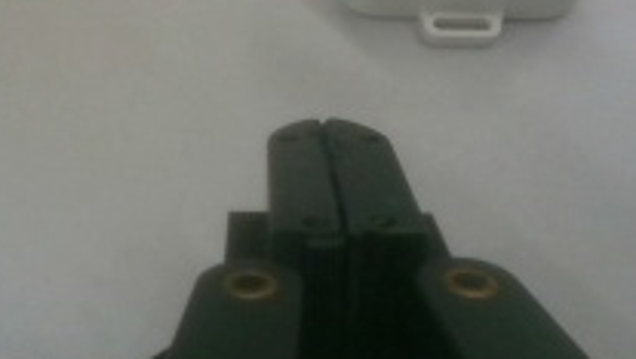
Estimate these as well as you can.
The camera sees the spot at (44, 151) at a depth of 17.4 centimetres.
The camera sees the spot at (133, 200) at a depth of 16.9 centimetres.
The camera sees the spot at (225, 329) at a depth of 6.6 centimetres.
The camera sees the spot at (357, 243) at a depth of 8.2 centimetres.
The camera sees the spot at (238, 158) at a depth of 17.5 centimetres.
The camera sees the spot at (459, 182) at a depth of 17.4 centimetres.
